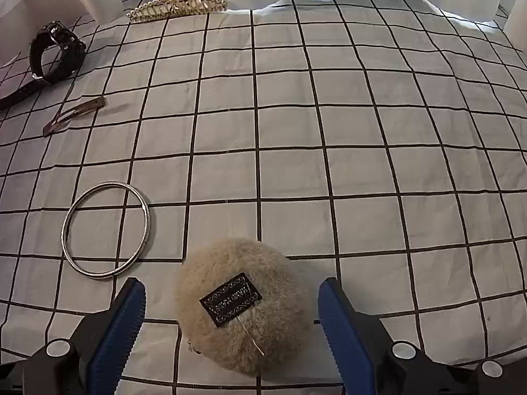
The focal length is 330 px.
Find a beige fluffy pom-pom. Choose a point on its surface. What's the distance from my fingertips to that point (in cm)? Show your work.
Where the fingertips would meet: at (235, 300), depth ≈ 12.9 cm
Beige fluffy pom-pom: at (243, 306), depth ≈ 14.2 cm
Forward = object depth - fingertip depth = 14.2 - 12.9 = 1.3 cm
Right of the fingertips ≈ 0.4 cm
Down from the fingertips ≈ 0.6 cm
Distance = sqrt(forward^2 + right^2 + down^2) = sqrt(1.3^2 + 0.4^2 + 0.6^2) = 1.5 cm
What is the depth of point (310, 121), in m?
0.230
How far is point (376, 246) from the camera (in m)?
0.186
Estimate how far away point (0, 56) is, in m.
0.337
